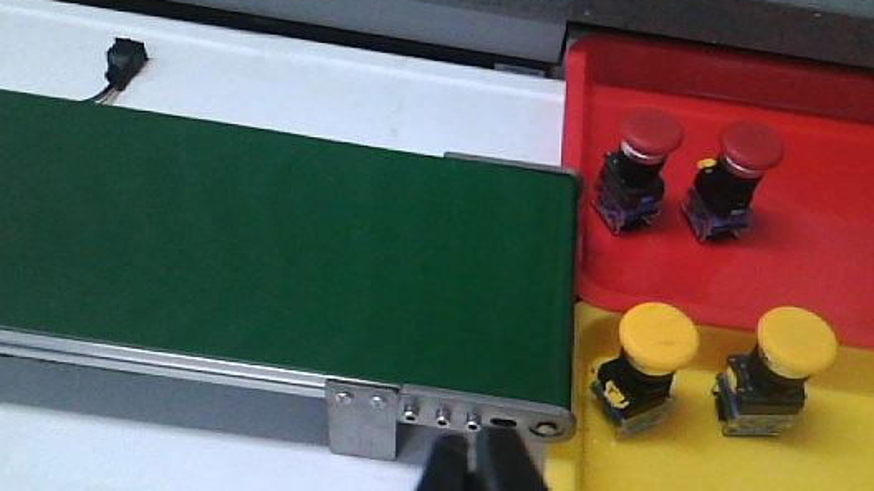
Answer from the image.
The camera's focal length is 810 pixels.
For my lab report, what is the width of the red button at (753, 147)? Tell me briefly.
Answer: Looks like 3.5 cm.
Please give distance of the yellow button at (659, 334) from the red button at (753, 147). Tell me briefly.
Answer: Somewhere around 15.2 cm.
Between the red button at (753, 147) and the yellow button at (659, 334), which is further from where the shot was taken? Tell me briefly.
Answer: The farther one is the red button.
